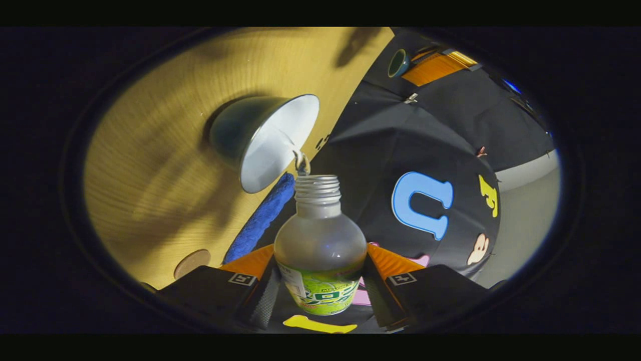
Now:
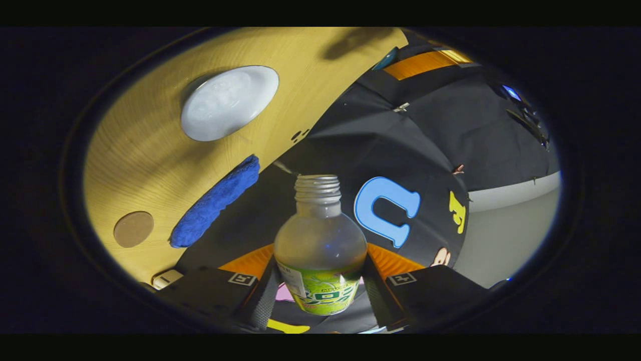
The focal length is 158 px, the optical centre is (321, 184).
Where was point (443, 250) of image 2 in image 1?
[482, 237]
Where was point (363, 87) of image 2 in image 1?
[369, 84]
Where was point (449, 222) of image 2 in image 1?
[483, 207]
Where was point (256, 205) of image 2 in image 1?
hidden
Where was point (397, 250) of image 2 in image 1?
[437, 242]
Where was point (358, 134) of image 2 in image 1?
[378, 132]
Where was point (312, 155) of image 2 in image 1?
[338, 160]
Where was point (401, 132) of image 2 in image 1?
[419, 122]
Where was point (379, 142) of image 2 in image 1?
[400, 136]
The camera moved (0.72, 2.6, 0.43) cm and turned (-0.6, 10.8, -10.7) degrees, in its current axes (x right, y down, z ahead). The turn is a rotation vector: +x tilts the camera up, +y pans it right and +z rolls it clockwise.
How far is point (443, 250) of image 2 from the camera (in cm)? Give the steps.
In image 1: (482, 237)
Lens distortion: too large to triangulate
Depth by eye: about 52.9 cm
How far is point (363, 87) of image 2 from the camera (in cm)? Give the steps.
In image 1: (369, 84)
Lens distortion: too large to triangulate
Depth by eye: about 55.1 cm
